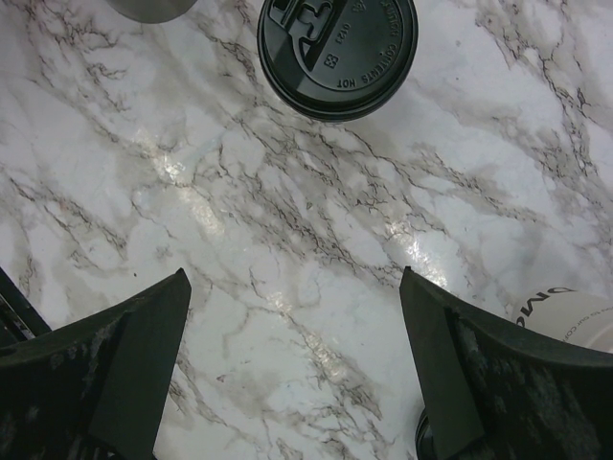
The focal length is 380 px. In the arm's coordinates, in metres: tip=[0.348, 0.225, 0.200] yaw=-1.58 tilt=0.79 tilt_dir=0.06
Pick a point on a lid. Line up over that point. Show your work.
Lid: pixel (337, 57)
Going straight down, the gripper lands at: (316, 237)
Gap right in the picture ~ 0.018 m
Gap up in the picture ~ 0.109 m
Picture right, in the arm's axes = (cos(yaw), sin(yaw)) = (cos(-1.58), sin(-1.58)) = (-0.009, -1.000)
Picture up, in the arm's axes = (-sin(yaw), cos(yaw)) = (1.000, -0.009)
Move = gap right * picture right + gap up * picture up = 0.018 * (-0.009, -1.000) + 0.109 * (1.000, -0.009) = (0.109, -0.019) m
Target = tip + move = (0.348, 0.225) + (0.109, -0.019) = (0.457, 0.206) m
Distance to move = sqrt(0.109**2 + (-0.019)**2) = 0.111 m
Already lined up (within 0.02 m)? 0.111 >= 0.02, so no
